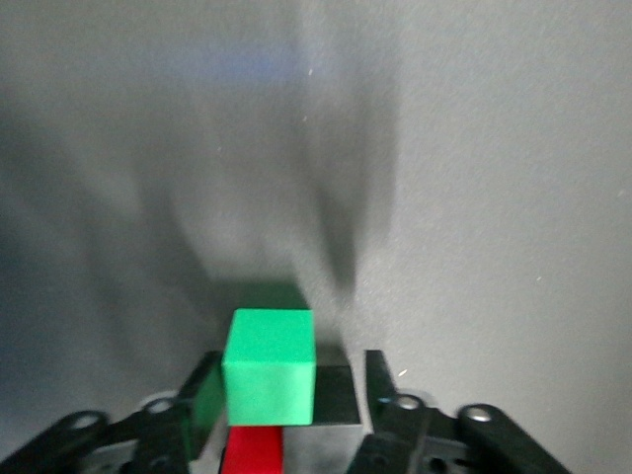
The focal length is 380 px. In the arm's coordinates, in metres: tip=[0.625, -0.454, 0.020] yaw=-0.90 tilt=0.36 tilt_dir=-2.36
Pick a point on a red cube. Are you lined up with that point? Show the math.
Red cube: at (255, 451)
Going straight down, the gripper lands at: (295, 385)
Offset right in the picture ≈ -0.016 m
Offset up in the picture ≈ -0.005 m
Picture right, in the arm's axes = (cos(yaw), sin(yaw)) = (cos(-0.90), sin(-0.90)) = (0.622, -0.783)
Picture up, in the arm's axes = (-sin(yaw), cos(yaw)) = (0.783, 0.622)
Move = offset right × picture right + offset up × picture up = -0.016 × (0.622, -0.783) + (-0.005) × (0.783, 0.622) = (-0.014, 0.009) m
Goal = tip + move = (0.625, -0.454) + (-0.014, 0.009) = (0.611, -0.445) m
Distance to move = √((-0.014)² + 0.009²) = 0.017 m
Lined up (within 0.02 m)? 0.017 < 0.02, so yes
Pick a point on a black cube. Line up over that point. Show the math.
Black cube: at (330, 395)
Going straight down, the gripper lands at: (295, 385)
Offset right in the picture ≈ 0.015 m
Offset up in the picture ≈ 0.002 m
Picture right, in the arm's axes = (cos(yaw), sin(yaw)) = (cos(-0.90), sin(-0.90)) = (0.622, -0.783)
Picture up, in the arm's axes = (-sin(yaw), cos(yaw)) = (0.783, 0.622)
Move = offset right × picture right + offset up × picture up = 0.015 × (0.622, -0.783) + 0.002 × (0.783, 0.622) = (0.011, -0.011) m
Goal = tip + move = (0.625, -0.454) + (0.011, -0.011) = (0.636, -0.465) m
Distance to move = √(0.011² + (-0.011)²) = 0.016 m
Lined up already (within 0.02 m)? 0.016 < 0.02, so yes
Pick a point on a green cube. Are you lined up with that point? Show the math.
Green cube: at (270, 365)
Going straight down, the gripper lands at: (295, 385)
Offset right in the picture ≈ -0.007 m
Offset up in the picture ≈ 0.033 m
Picture right, in the arm's axes = (cos(yaw), sin(yaw)) = (cos(-0.90), sin(-0.90)) = (0.622, -0.783)
Picture up, in the arm's axes = (-sin(yaw), cos(yaw)) = (0.783, 0.622)
Move = offset right × picture right + offset up × picture up = -0.007 × (0.622, -0.783) + 0.033 × (0.783, 0.622) = (0.021, 0.026) m
Goal = tip + move = (0.625, -0.454) + (0.021, 0.026) = (0.646, -0.428) m
Distance to move = √(0.021² + 0.026²) = 0.033 m
Lined up (within 0.02 m)? 0.033 ≥ 0.02, so no
